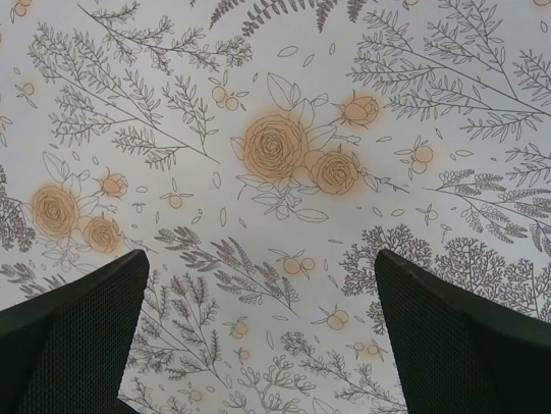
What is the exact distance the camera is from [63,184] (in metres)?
0.283

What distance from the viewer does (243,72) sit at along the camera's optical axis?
0.245 meters

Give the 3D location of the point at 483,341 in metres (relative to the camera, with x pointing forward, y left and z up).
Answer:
(0.078, -0.040, -0.026)

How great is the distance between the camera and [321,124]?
24.3 centimetres

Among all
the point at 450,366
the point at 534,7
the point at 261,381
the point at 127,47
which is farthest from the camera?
the point at 261,381

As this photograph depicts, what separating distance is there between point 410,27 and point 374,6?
0.023m

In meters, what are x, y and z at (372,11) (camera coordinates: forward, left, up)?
(0.225, -0.054, 0.110)

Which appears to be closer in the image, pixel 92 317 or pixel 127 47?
pixel 92 317

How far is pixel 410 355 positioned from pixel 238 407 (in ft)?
0.714

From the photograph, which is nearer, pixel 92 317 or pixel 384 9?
pixel 92 317

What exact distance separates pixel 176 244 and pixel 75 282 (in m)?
0.171

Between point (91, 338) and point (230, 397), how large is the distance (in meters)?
0.221

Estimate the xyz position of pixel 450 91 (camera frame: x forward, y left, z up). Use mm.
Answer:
(226, -98, 65)

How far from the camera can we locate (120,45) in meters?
0.255

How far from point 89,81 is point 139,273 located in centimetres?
18.4

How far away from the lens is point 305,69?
9.37 inches

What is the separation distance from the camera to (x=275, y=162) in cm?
25.2

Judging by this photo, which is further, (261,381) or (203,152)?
(261,381)

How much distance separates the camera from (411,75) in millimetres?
228

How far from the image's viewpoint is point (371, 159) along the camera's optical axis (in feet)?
0.793

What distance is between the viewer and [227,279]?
27.4 centimetres

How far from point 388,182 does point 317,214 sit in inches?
1.87

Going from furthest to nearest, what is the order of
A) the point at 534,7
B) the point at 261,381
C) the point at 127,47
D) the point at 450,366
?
1. the point at 261,381
2. the point at 127,47
3. the point at 534,7
4. the point at 450,366
